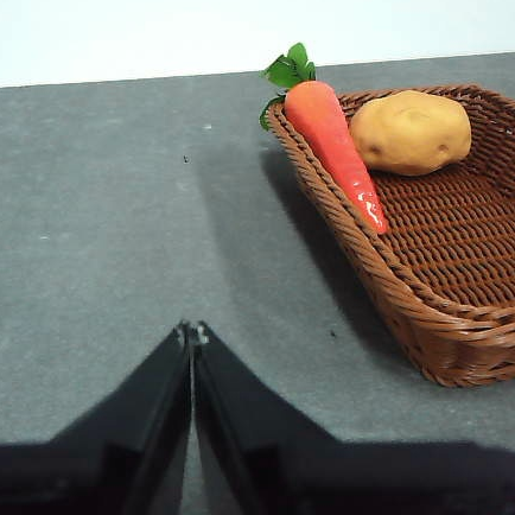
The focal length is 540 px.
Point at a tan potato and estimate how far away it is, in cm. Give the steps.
Position in the image: (411, 132)
Edges: (400, 93), (423, 173)
Apparent size = √((423 − 400)² + (173 − 93)²) = 83 px
Actual size ≈ 6.3 cm
Depth = focal length × actual size / apparent size = 540 × 6.3 / 83 = 41.0 cm
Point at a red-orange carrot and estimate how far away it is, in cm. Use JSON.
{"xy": [316, 116], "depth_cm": 39.7}
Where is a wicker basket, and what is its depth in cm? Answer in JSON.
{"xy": [461, 278], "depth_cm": 31.8}
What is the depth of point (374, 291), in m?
0.270
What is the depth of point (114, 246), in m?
0.379
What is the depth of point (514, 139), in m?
0.400
